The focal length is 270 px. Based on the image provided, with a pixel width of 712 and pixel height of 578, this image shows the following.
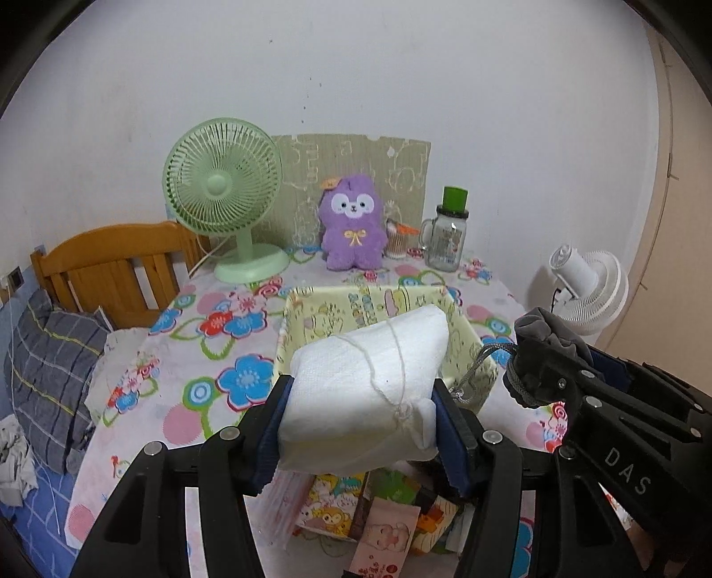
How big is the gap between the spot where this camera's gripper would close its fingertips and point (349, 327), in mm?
215

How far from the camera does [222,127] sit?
1.042 ft

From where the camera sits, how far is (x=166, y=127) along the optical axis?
1.428 feet

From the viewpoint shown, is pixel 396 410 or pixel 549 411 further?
pixel 549 411

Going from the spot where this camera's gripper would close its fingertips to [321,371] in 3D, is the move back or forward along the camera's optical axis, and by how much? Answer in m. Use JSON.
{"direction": "back", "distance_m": 0.025}

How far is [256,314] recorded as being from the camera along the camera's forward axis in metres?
0.43

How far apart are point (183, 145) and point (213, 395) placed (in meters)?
0.39

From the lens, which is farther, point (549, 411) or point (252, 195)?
point (252, 195)

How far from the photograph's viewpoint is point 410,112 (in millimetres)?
505

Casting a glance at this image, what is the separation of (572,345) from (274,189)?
460mm

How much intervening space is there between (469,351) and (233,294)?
0.42 m

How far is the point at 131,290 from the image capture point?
0.65 meters

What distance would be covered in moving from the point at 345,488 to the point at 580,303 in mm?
806

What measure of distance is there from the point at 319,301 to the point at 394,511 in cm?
23.9

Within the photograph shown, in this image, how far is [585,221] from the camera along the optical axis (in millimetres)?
677

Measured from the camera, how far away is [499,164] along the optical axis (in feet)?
1.91

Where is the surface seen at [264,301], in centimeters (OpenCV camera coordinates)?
(-16.9, -1.7, 46.8)

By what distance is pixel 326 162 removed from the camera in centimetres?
56.5

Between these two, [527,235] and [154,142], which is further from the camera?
[527,235]

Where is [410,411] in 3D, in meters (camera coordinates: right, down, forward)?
(0.019, 0.038, 0.097)

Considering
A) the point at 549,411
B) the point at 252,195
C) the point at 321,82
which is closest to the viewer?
the point at 549,411

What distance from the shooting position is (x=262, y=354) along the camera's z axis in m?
0.36

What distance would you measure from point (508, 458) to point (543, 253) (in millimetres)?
917

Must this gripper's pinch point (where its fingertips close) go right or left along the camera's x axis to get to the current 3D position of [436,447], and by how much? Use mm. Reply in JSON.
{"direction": "right", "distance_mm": 31}

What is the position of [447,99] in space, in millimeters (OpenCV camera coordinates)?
(209, -504, 483)

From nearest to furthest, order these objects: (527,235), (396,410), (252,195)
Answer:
(396,410)
(252,195)
(527,235)

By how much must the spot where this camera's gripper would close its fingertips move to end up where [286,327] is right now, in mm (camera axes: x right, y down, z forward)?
(-71, -19, 131)
